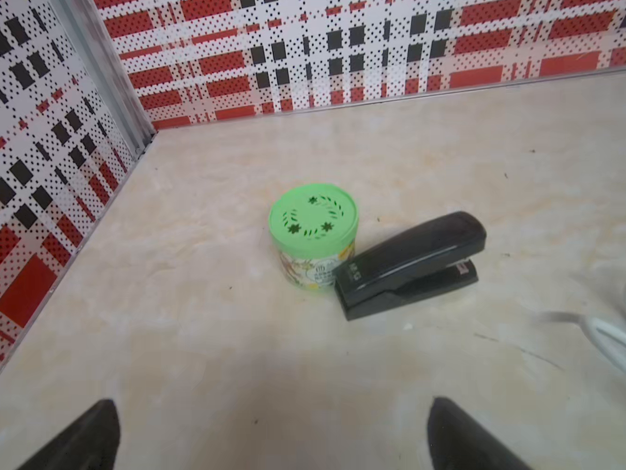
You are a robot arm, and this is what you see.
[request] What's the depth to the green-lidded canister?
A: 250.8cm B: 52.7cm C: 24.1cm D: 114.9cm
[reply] C
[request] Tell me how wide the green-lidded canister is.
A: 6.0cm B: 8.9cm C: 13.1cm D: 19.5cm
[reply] A
